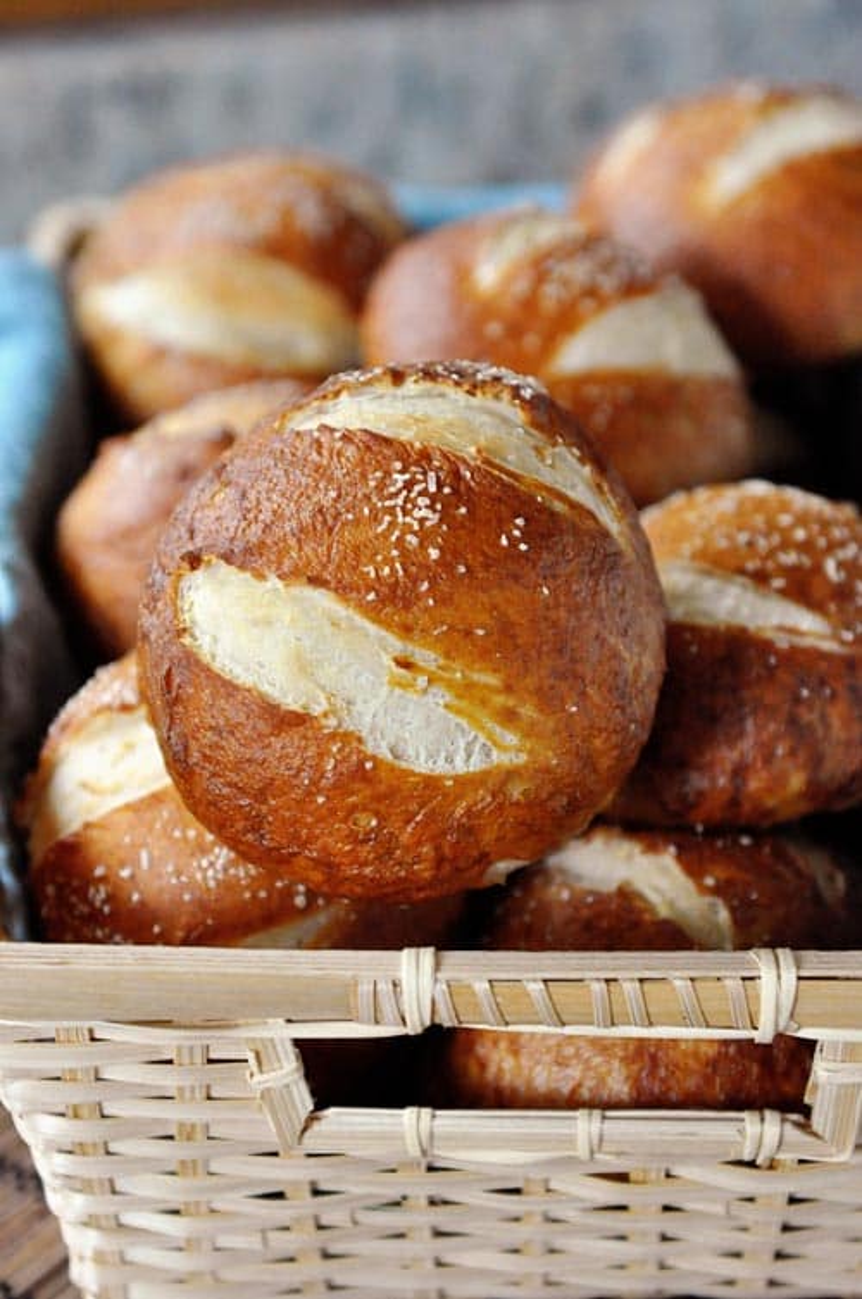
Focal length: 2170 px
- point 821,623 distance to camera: 40.5 cm.
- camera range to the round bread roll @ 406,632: 35.3 cm.
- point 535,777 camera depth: 36.0 cm.
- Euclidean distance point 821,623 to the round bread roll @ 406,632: 9.3 cm.
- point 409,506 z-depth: 35.6 cm.
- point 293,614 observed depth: 35.5 cm.
